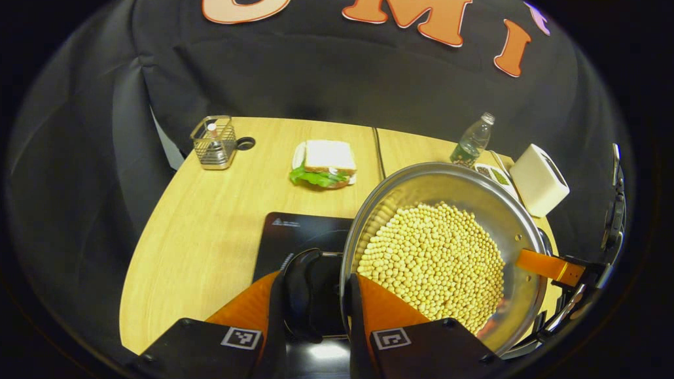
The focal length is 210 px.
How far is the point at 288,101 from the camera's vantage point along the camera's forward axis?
60.8cm

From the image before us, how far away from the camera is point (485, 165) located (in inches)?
22.38

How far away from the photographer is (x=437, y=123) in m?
0.602

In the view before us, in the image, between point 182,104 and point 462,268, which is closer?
point 462,268

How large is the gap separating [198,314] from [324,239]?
242 mm

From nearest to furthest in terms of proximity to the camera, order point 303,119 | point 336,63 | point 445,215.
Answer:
point 445,215 < point 336,63 < point 303,119

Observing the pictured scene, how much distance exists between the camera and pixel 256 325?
0.236ft

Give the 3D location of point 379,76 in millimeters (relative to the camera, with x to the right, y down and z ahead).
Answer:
(133, -376, 526)

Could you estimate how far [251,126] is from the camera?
56.2 cm

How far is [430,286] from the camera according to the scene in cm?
17.5

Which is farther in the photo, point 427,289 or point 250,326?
point 427,289

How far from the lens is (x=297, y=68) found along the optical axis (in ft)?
1.708

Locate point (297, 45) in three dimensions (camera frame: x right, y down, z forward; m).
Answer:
(-0.101, -0.469, 0.458)

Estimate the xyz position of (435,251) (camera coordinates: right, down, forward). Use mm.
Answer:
(108, 76, 201)

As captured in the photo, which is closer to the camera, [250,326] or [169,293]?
[250,326]

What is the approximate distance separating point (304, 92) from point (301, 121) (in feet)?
0.352

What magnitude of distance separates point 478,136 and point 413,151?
20.9cm

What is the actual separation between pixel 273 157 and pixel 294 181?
0.112 m

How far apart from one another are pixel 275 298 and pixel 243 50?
702 millimetres

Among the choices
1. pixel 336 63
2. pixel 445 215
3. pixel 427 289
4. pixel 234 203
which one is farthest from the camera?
pixel 336 63

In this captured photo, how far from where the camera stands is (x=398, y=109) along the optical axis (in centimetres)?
59.8

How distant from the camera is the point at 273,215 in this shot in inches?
12.23

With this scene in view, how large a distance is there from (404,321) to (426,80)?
2.139ft
